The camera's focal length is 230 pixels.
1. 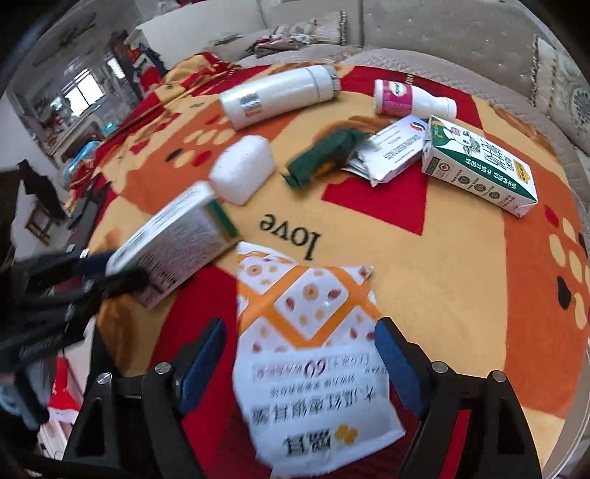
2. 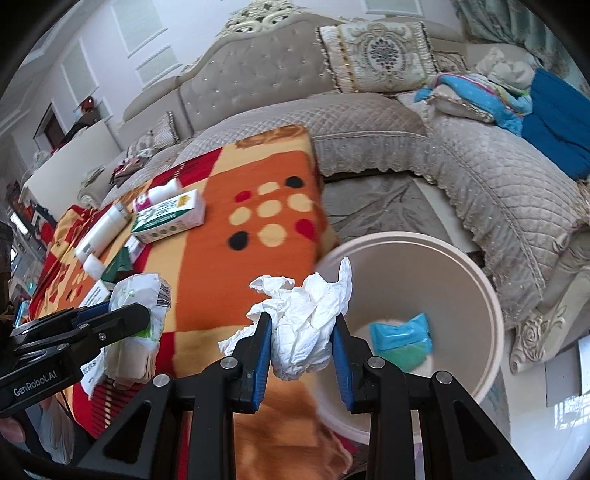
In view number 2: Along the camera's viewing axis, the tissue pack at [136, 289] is 11.5 centimeters out.
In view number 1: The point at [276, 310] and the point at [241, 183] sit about 13.4 centimeters from each other.
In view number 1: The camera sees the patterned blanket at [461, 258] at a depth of 14.8 centimeters.
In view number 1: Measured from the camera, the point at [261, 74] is 44.2 centimeters away.
